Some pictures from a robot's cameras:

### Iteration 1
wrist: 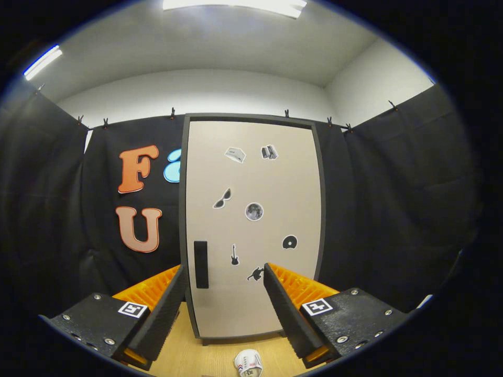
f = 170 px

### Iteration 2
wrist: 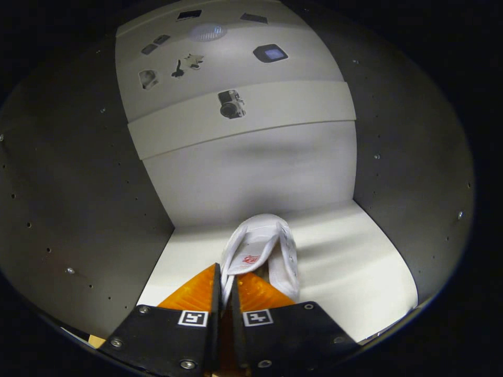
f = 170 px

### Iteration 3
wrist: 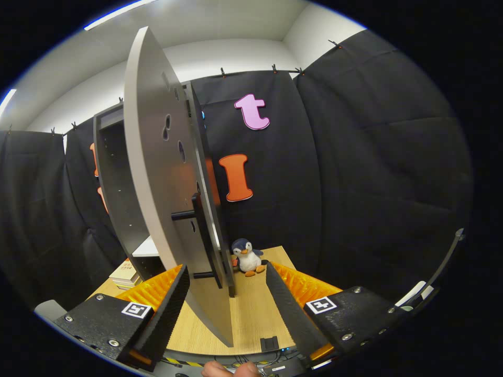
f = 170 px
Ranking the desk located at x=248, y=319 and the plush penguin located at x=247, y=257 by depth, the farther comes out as the plush penguin.
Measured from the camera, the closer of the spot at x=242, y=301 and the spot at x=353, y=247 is the spot at x=242, y=301.
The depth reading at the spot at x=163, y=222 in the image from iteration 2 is 27.4cm.
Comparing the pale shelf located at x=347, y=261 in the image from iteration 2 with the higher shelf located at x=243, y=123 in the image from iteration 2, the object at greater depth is the higher shelf.
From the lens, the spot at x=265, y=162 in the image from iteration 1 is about 42.1cm away.
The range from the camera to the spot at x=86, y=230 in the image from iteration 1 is 67.5cm.
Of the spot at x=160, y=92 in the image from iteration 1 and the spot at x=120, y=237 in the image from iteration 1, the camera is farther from the spot at x=160, y=92 in the image from iteration 1.
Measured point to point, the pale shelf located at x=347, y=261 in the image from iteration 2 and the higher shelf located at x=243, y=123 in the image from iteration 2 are 25.0cm apart.
